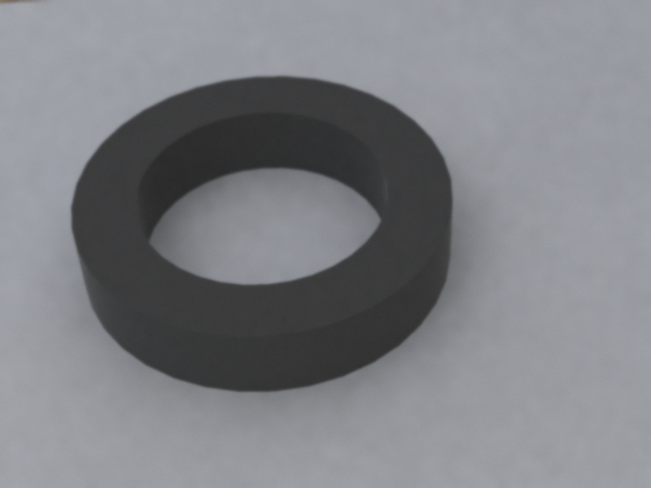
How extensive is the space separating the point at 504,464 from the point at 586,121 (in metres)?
0.15

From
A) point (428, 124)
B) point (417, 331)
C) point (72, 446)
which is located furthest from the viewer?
point (428, 124)

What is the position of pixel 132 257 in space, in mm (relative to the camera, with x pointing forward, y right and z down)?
(374, -56, 4)

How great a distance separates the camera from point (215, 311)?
0.36 metres

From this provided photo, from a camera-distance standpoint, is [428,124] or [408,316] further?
[428,124]

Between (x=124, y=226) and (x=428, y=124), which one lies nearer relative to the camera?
(x=124, y=226)

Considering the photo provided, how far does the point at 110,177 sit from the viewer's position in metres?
0.40

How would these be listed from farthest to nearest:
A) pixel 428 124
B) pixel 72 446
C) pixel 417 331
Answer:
1. pixel 428 124
2. pixel 417 331
3. pixel 72 446

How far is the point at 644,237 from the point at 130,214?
0.16 meters

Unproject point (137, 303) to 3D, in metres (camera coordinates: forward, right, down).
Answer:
(0.361, -0.052, 0.017)

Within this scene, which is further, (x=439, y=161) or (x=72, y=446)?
(x=439, y=161)

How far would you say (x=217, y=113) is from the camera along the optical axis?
1.374ft

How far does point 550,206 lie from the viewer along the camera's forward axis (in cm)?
41.7

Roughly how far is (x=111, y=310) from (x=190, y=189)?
0.07m

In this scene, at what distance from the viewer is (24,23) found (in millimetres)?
500

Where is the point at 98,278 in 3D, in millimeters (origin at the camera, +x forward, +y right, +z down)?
(368, -64, 10)

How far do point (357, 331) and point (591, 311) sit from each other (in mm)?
74

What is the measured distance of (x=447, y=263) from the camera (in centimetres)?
39.1

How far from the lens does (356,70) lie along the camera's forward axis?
1.547 feet

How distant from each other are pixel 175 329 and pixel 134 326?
1.6 cm

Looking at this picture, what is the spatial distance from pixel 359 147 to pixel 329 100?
0.87 inches

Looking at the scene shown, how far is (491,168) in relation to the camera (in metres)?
0.43

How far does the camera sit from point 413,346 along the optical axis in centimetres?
37.8
